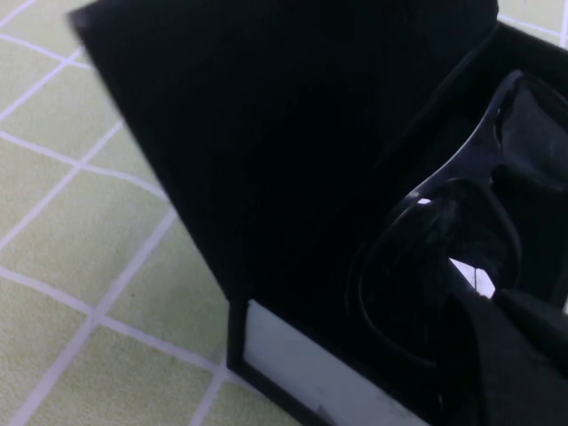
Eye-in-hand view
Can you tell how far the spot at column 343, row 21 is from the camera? 5.3 in
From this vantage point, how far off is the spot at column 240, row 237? 4.9 in
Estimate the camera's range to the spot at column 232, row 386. 5.7 in
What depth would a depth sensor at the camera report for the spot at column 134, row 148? 7.8 in
